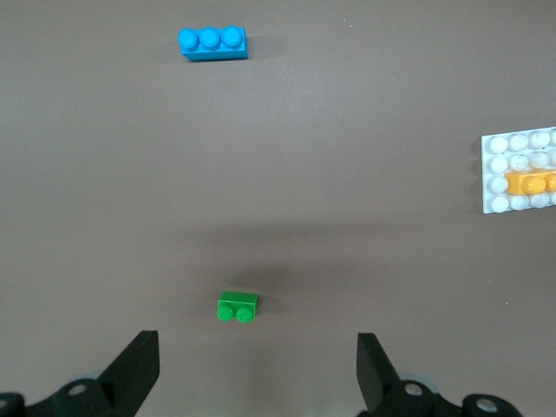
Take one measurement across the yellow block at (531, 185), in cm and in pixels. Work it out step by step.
Actual span ≈ 3.7 cm
Edges: (530, 171), (532, 194)
Span in pixels = √((532 - 530)² + (194 - 171)²) = 23 px
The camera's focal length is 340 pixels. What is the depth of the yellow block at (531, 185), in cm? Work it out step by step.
Distance = focal length · actual span / span in pixels = 340 · 3.7 / 23 = 54.7 cm
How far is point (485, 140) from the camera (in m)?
0.53
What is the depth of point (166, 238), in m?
0.58
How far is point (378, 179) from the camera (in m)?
0.55
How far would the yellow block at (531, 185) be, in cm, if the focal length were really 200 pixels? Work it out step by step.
Distance = focal length · actual span / span in pixels = 200 · 3.7 / 23 = 32.2 cm
